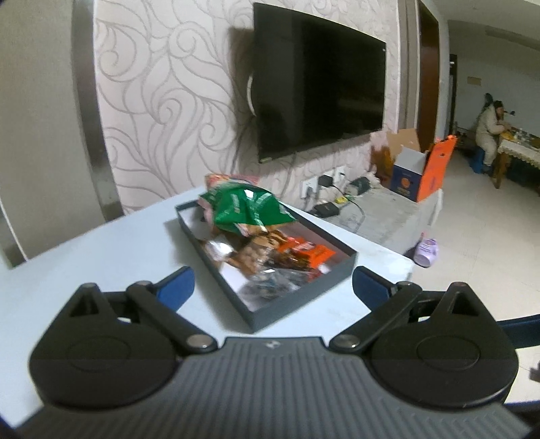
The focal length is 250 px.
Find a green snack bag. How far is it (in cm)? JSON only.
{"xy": [244, 209], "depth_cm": 35.2}
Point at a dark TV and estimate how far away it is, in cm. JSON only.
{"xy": [319, 73], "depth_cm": 83.9}
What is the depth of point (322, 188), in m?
1.223
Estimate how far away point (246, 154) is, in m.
0.858
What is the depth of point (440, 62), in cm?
220.8
